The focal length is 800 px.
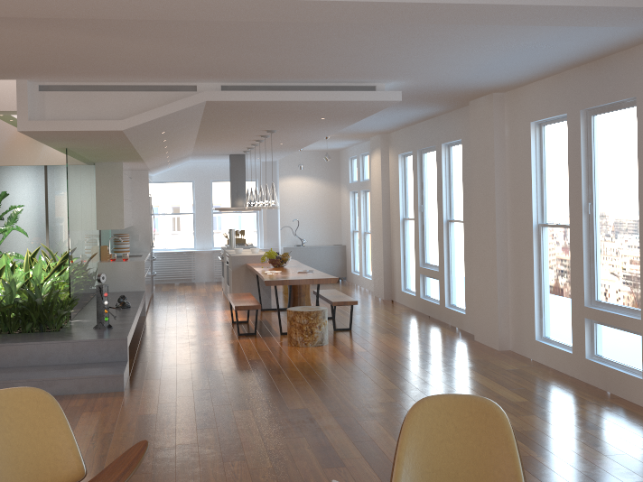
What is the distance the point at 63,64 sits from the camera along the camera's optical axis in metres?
6.13

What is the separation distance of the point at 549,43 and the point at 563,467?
2.95 meters

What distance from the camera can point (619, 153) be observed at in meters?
6.40

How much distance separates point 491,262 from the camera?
8.56 metres

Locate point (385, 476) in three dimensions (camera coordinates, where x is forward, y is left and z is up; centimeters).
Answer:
(468, -37, -135)

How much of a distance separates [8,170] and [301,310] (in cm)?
575

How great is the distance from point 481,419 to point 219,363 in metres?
5.02

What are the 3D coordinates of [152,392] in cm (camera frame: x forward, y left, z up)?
(692, 145, -130)

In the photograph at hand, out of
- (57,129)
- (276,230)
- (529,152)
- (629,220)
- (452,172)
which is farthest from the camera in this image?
(276,230)

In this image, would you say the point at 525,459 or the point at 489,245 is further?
the point at 489,245

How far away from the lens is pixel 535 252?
783cm

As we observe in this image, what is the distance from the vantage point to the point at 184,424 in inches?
231

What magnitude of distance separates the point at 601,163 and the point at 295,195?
10.5m

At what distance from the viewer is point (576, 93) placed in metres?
6.87

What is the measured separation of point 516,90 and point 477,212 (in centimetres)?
149

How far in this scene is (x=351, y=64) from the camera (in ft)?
21.1

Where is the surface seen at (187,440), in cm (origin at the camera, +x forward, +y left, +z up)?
(546, 91, -135)

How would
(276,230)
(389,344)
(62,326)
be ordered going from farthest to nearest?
(276,230), (389,344), (62,326)

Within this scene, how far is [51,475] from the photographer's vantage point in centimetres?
369

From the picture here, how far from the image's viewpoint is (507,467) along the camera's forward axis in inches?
129

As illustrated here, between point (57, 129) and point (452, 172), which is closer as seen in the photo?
point (57, 129)

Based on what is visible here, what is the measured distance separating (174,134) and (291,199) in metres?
7.58

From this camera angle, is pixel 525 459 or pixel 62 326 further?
pixel 62 326
